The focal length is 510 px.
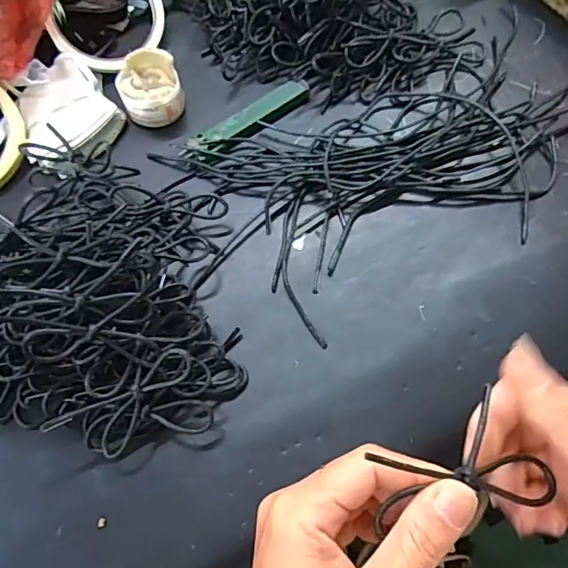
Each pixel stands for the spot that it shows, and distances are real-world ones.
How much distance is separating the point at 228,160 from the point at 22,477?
0.777 ft

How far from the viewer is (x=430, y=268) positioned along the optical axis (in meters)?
0.33

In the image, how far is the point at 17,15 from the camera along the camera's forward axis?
36.8 centimetres

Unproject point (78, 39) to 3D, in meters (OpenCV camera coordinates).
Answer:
(-0.162, -0.192, 0.402)

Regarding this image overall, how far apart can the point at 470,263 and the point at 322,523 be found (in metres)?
0.20

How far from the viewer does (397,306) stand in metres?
0.32

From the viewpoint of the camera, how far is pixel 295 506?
18.9cm

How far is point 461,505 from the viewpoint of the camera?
18.9cm

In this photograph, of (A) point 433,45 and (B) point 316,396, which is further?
(A) point 433,45

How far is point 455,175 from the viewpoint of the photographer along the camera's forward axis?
1.133 ft

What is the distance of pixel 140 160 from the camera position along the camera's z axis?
1.240 feet

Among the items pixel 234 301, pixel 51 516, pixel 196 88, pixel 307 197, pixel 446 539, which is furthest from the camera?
pixel 196 88

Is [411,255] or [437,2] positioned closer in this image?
[411,255]

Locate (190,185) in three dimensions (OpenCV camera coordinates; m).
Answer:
(-0.067, -0.071, 0.368)

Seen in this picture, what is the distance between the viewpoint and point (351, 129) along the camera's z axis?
380 mm

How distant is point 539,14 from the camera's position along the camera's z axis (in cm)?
41.8

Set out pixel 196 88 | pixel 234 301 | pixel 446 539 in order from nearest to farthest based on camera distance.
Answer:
pixel 446 539 < pixel 234 301 < pixel 196 88

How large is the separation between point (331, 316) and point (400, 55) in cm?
21.3

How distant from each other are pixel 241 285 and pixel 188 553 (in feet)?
0.51

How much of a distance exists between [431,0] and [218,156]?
24.6 centimetres

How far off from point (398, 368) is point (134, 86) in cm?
27.4

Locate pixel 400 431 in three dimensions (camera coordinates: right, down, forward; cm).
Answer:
(6.4, 8.1, 27.8)

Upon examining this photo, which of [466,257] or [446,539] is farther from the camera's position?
[466,257]
